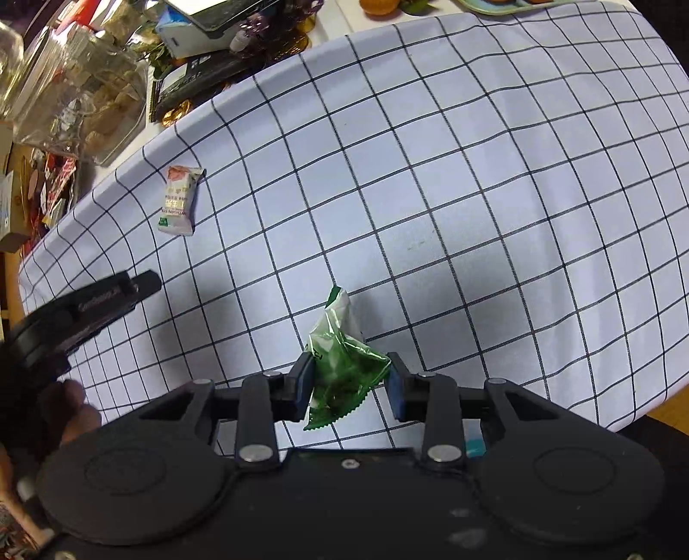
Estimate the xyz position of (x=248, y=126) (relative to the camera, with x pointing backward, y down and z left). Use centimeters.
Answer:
(-23.4, -13.1, 8.6)

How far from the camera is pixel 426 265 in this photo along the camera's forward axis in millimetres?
213

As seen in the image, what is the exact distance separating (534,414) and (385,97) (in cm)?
23.2

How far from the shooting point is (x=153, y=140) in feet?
0.734

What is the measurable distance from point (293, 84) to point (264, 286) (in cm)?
16.3

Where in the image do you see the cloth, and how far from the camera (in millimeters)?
(474, 194), 204 millimeters

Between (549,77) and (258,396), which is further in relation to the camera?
(549,77)

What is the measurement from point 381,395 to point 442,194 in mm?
148

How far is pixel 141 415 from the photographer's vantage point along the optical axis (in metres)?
0.063

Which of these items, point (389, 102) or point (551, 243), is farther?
point (389, 102)

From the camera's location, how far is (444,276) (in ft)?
0.689

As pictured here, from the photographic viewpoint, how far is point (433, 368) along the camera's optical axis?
21.2 cm

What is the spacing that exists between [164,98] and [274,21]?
0.422 feet

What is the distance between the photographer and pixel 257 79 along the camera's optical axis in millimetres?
207

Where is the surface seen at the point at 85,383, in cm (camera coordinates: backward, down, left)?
(-31.2, 13.5, 36.7)

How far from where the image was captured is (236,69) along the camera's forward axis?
0.740 ft

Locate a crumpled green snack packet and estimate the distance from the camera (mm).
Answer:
[342, 366], 130 mm

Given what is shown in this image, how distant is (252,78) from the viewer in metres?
0.207

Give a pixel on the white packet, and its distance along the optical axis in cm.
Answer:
[179, 201], 24.0 cm

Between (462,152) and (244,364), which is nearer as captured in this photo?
(462,152)
